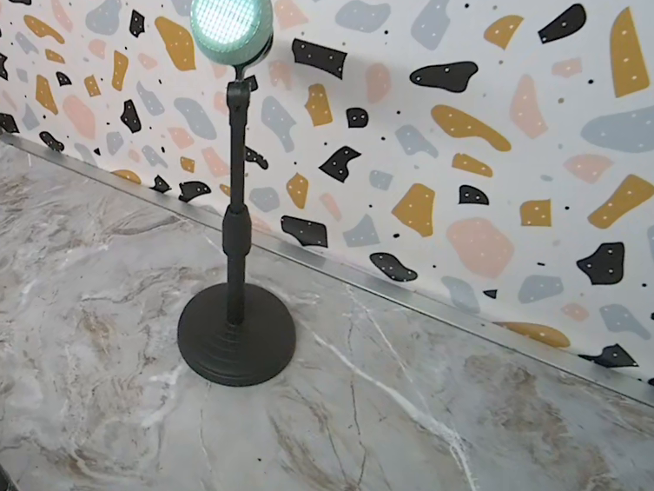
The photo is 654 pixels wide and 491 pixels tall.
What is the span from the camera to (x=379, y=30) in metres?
0.549

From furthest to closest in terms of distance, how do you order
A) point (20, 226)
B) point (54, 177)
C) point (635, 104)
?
point (54, 177) > point (20, 226) > point (635, 104)

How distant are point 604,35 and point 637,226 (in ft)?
0.492

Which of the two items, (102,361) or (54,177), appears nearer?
(102,361)

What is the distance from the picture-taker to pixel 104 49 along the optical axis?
26.04 inches

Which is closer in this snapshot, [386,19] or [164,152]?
[386,19]

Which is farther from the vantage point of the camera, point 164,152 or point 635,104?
point 164,152

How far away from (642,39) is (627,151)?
3.14 inches

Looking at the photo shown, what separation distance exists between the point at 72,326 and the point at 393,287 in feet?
1.115

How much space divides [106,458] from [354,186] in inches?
13.98

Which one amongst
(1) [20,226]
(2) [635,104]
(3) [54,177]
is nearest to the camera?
(2) [635,104]

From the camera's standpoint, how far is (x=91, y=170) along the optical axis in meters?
0.756

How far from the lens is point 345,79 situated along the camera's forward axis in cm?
58.5

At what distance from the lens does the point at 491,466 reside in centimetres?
53.1

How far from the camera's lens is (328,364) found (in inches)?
22.75

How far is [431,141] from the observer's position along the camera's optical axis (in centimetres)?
58.9

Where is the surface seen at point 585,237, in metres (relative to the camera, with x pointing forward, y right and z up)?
(0.590, 0.201, 0.005)

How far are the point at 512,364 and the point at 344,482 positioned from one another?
198mm

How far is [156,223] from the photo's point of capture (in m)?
0.688

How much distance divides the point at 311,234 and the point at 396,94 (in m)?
0.186

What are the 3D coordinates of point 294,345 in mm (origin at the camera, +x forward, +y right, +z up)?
(577, -34, -88)

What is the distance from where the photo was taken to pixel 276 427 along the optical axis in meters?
0.523

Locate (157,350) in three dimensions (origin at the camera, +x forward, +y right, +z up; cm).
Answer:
(56.0, -16.5, -9.7)
